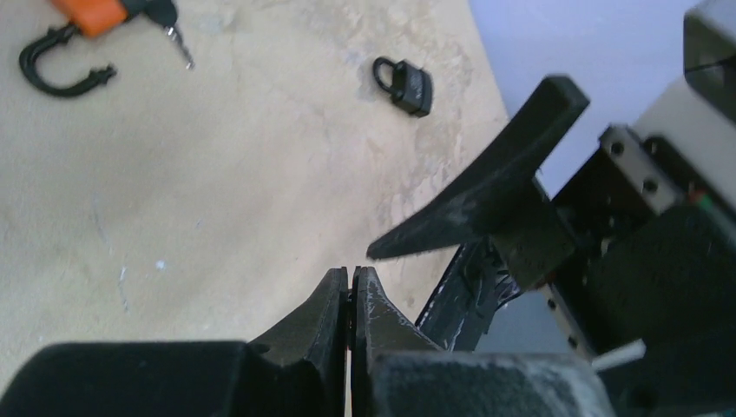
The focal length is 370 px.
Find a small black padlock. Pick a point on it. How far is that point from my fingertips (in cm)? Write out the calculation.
Where the fingertips would meet: pixel (354, 275), depth ≈ 14.8 cm
Small black padlock: pixel (405, 85), depth ≈ 42.8 cm
Forward = object depth - fingertip depth = 42.8 - 14.8 = 28.0 cm
Right of the fingertips ≈ 4.5 cm
Down from the fingertips ≈ -17.0 cm
Distance = √(forward² + right² + down²) = √(28.0² + 4.5² + (-17.0)²) = 33.1 cm
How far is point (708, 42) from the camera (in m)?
0.114
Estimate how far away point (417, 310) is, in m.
0.439
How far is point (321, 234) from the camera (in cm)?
34.5
